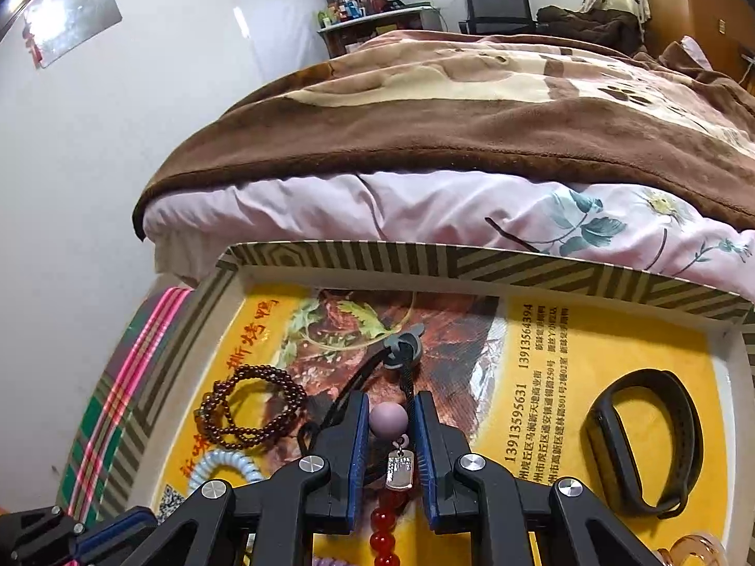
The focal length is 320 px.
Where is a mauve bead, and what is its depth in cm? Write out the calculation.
Location: (388, 421)
Edges: (388, 401), (388, 440)
Size in the image = 440 - 401 = 39 px
Actual size ~ 1.6 cm
Depth = focal length * actual size / size in the image = 320 * 1.6 / 39 = 13.1 cm
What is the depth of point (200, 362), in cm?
18.2
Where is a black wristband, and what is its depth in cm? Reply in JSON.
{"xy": [645, 441], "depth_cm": 10.0}
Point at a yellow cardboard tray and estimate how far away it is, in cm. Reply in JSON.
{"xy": [651, 332], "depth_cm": 12.5}
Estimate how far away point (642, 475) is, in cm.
9.3
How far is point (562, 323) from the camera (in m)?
0.14
